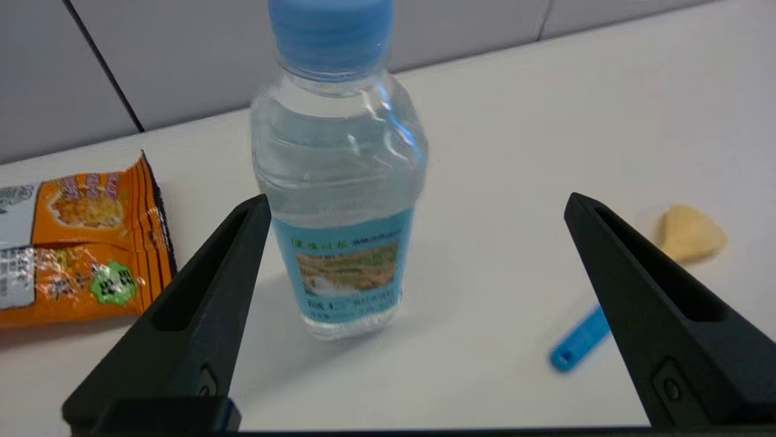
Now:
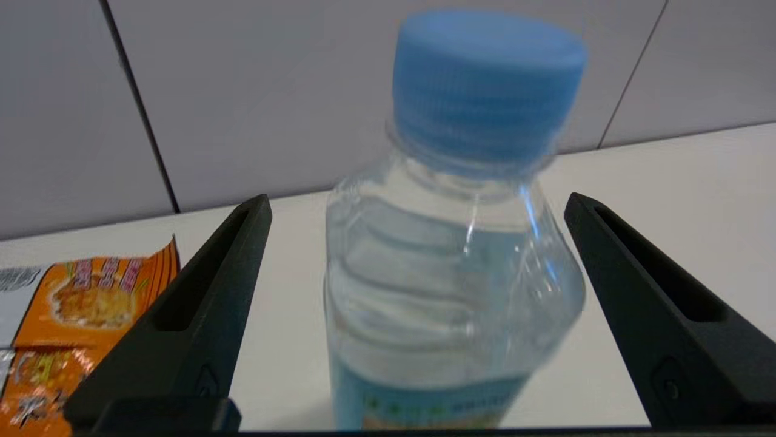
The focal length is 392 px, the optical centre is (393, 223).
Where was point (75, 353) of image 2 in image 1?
[82, 249]
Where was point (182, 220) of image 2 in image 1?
[147, 137]
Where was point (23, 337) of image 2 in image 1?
[38, 237]
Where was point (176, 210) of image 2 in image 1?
[140, 129]
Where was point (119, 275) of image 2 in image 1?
[102, 187]
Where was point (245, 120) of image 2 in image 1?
[189, 37]
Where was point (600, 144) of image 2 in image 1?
[540, 36]
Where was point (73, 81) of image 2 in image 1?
out of view
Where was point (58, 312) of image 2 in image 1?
[60, 217]
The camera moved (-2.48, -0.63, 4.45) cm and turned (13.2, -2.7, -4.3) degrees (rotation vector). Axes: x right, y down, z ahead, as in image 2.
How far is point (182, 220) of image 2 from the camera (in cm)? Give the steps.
In image 1: (147, 137)
Lens distortion: small
With the camera's turn undone = (147, 137) rotated by (-13.2, 2.7, 4.3) degrees = (182, 213)
Shift in y = 213 − 220 = -7 px, too small to triangulate
Depth ≈ 28.2 cm
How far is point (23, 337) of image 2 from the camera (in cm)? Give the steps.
In image 1: (38, 237)
Lens distortion: small
With the camera's turn undone = (38, 237) rotated by (-13.2, 2.7, 4.3) degrees = (58, 301)
Shift in y = 301 − 337 = -36 px
Pixels from centre = 301 − 223 = 78 px
Depth = (focal length × move down − pixels from centre × move ahead) / shift = (392 × (-0.63) − 78 × 4.45) / (-36) = (-246.96 − 347.1) / (-36) = -594.06 / (-36) = 16.5 cm
